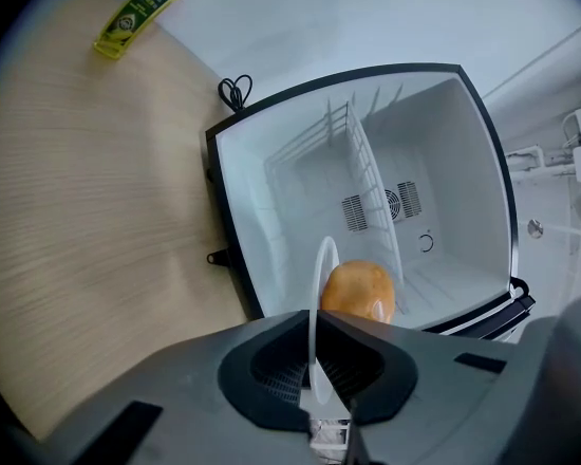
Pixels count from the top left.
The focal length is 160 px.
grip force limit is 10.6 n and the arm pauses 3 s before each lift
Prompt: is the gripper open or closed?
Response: it's hard to tell from this view, since only part of the fingers can be seen clearly.

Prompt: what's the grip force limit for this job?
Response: the grip force limit is 10.6 n.

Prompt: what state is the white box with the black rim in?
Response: open

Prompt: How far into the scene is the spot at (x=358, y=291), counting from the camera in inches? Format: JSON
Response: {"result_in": 4.3}

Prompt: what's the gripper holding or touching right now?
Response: it looks like it's at a round orange-brown object, though it's hard to tell if it has a firm hold.

